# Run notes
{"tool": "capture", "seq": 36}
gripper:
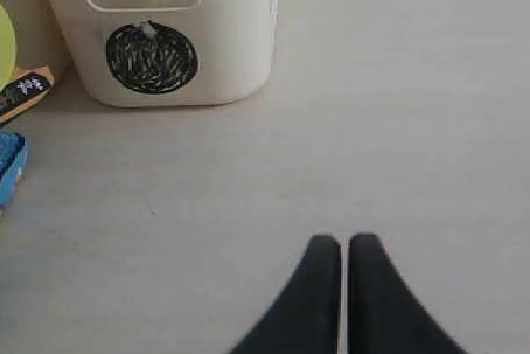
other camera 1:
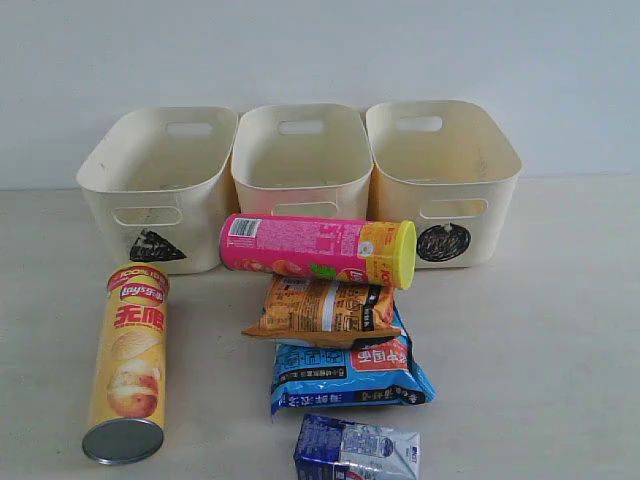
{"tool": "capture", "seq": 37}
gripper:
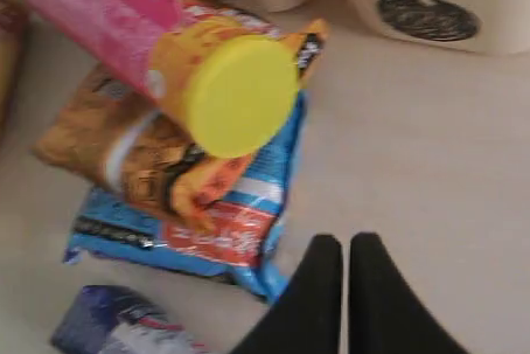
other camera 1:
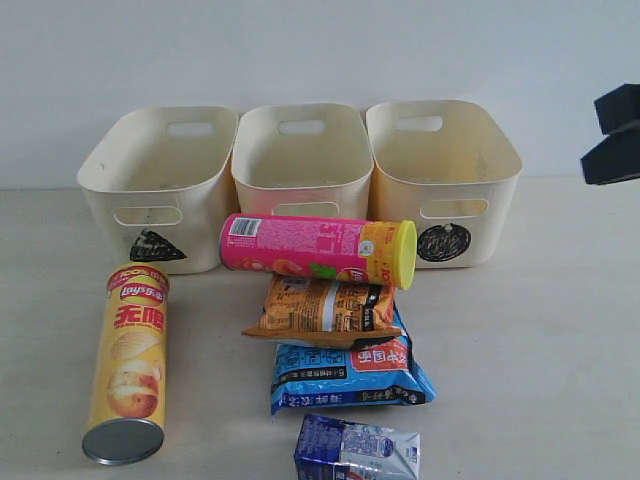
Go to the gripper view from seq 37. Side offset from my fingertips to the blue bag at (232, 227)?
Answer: Left: 0.070 m.
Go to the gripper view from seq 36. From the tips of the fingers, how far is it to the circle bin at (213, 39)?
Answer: 0.345 m.
